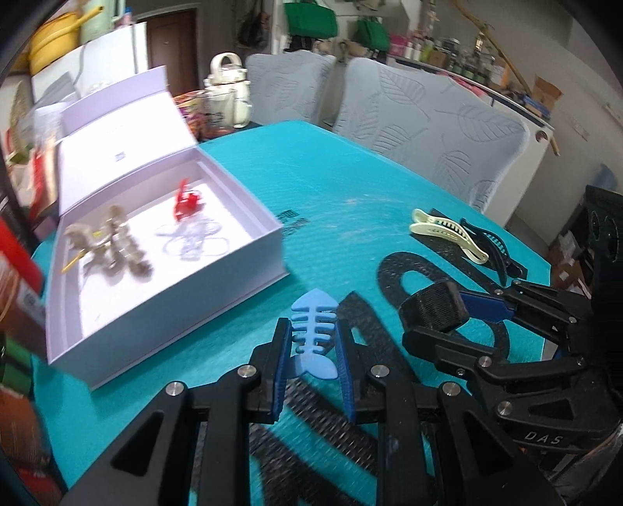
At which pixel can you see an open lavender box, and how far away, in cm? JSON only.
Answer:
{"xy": [249, 249], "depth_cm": 16.5}

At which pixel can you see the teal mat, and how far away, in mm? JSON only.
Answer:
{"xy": [343, 187], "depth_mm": 318}

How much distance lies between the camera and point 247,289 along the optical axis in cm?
19.2

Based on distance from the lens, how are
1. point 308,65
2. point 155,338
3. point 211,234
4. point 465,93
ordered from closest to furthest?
point 155,338
point 211,234
point 465,93
point 308,65

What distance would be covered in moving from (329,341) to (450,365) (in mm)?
63

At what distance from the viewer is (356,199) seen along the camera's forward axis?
0.301m

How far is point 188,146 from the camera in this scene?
0.268 m

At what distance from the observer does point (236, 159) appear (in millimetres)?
348

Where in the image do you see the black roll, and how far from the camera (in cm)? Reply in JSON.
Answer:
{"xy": [434, 306], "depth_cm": 11.5}

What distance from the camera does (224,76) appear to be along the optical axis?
0.389 m

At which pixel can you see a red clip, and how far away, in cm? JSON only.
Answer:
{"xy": [186, 202], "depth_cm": 25.1}

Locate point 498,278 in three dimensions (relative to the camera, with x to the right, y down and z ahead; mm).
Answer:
(237, 20, 230)

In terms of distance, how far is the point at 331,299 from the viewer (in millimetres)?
133

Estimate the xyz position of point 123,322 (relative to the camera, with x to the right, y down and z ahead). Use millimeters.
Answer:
(-123, 39, 119)

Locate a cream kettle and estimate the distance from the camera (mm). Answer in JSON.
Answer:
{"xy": [230, 90], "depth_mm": 392}

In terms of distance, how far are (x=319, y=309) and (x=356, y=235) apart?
14.6 centimetres

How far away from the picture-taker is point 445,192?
1.076 feet

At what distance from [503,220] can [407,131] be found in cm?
123.2

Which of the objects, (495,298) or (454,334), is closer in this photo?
(495,298)

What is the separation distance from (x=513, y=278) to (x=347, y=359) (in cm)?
28.6

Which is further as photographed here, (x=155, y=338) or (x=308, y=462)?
(x=155, y=338)

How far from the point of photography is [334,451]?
124mm
